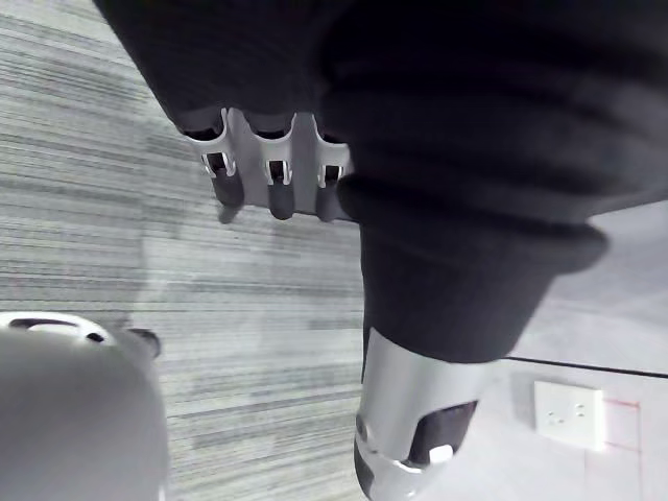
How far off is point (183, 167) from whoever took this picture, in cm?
About 60.1 cm.
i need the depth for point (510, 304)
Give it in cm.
Maybe 6.2 cm.
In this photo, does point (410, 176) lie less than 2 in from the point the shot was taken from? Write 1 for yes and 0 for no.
0
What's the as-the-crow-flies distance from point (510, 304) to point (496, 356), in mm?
I'd say 16 mm.
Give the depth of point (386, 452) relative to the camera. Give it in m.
It's 0.088 m away.
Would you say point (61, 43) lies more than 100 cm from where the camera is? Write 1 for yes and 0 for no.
0
